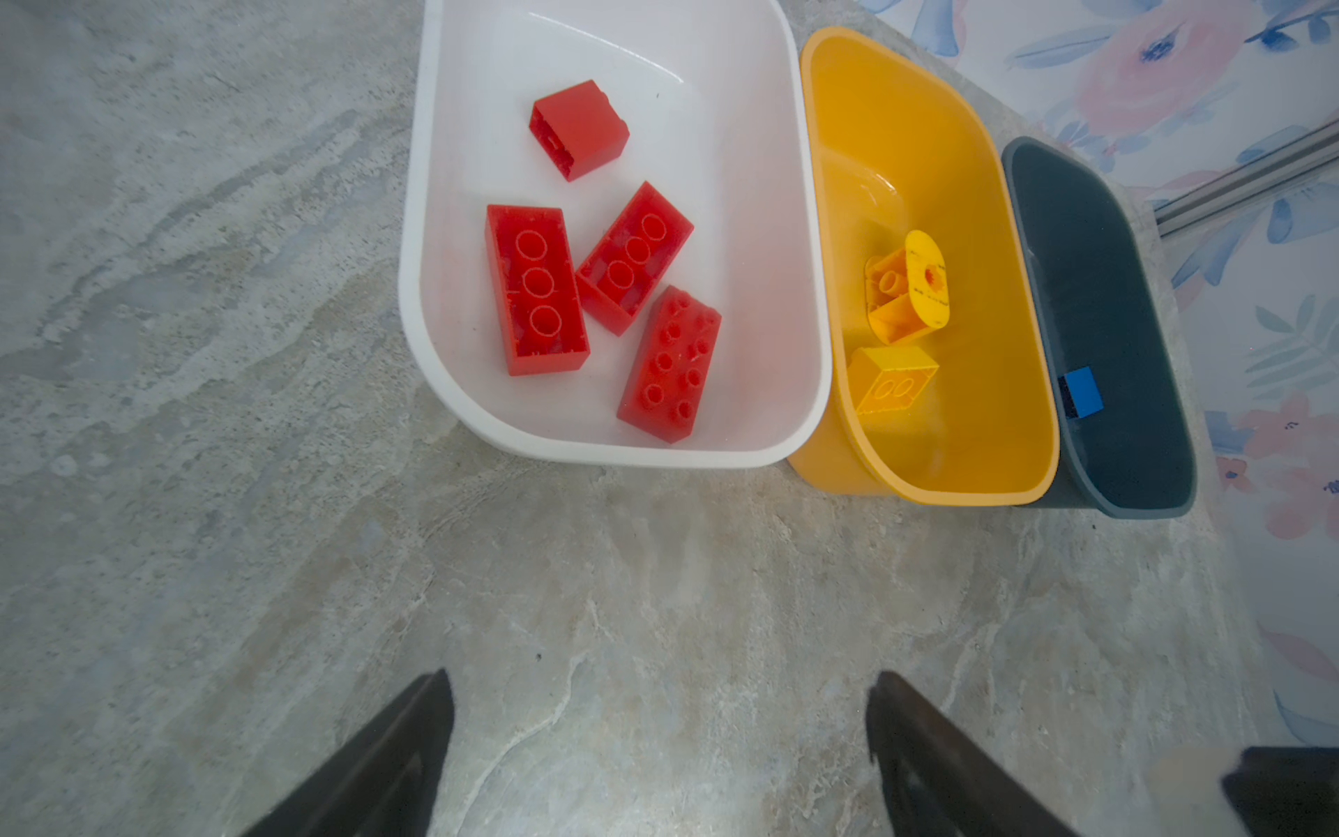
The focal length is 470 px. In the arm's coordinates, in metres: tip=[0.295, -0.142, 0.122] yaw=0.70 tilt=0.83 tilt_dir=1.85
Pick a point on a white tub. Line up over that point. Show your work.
White tub: at (754, 182)
Where the gripper would land: (543, 636)
Gap right in the picture ≈ 0.091 m
Gap up in the picture ≈ 0.209 m
Picture right, in the arm's axes = (cos(yaw), sin(yaw)) = (cos(0.70), sin(0.70)) = (0.765, 0.644)
Picture up, in the arm's axes = (-sin(yaw), cos(yaw)) = (-0.644, 0.765)
Move = gap right * picture right + gap up * picture up = 0.091 * (0.765, 0.644) + 0.209 * (-0.644, 0.765) = (-0.065, 0.218) m
Goal = tip + move = (0.295, -0.142) + (-0.065, 0.218) = (0.230, 0.076) m
Length of the move = sqrt((-0.065)^2 + 0.218^2) = 0.227 m
Lined up before moving (within 0.02 m)? 0.227 >= 0.02, so no
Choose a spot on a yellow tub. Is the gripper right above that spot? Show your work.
Yellow tub: at (905, 109)
Where the gripper would land: (543, 636)
Gap right in the picture ≈ 0.201 m
Gap up in the picture ≈ 0.287 m
Picture right, in the arm's axes = (cos(yaw), sin(yaw)) = (cos(0.70), sin(0.70)) = (0.765, 0.644)
Picture up, in the arm's axes = (-sin(yaw), cos(yaw)) = (-0.644, 0.765)
Move = gap right * picture right + gap up * picture up = 0.201 * (0.765, 0.644) + 0.287 * (-0.644, 0.765) = (-0.031, 0.349) m
Goal = tip + move = (0.295, -0.142) + (-0.031, 0.349) = (0.264, 0.207) m
Length of the move = sqrt((-0.031)^2 + 0.349^2) = 0.350 m
Lined up (within 0.02 m)? 0.350 >= 0.02, so no
